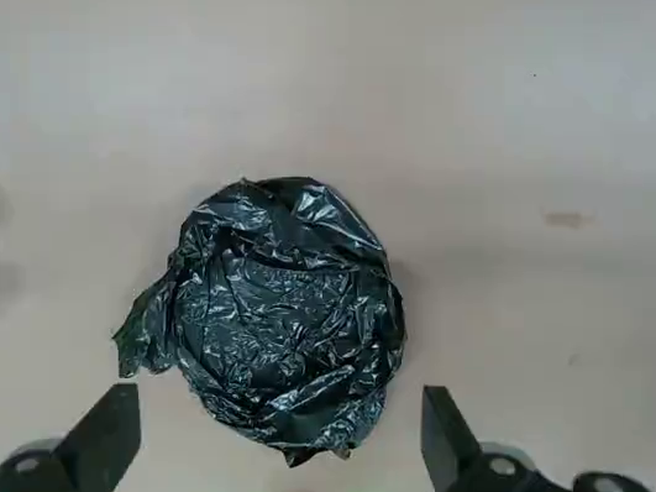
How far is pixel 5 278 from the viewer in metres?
0.65

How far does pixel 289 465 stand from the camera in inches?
26.32

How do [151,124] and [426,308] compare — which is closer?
[151,124]

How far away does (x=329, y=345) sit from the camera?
675 mm

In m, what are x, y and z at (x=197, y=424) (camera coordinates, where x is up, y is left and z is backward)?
(-0.266, 0.195, -0.709)

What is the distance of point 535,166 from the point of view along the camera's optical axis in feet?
2.08

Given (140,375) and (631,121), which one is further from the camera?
(140,375)

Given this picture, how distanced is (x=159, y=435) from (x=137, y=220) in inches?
12.93

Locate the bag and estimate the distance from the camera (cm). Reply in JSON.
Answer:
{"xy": [271, 312], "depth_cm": 66.5}

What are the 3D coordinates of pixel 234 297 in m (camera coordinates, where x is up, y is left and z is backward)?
(-0.071, 0.130, -0.658)

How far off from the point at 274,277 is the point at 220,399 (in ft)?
0.65

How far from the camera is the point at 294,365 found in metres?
0.68

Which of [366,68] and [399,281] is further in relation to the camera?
[399,281]

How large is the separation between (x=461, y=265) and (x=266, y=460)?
41.2 centimetres

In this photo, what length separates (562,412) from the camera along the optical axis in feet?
2.36

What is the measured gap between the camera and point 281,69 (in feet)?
1.96

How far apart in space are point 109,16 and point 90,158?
17.9 centimetres

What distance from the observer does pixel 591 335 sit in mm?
691
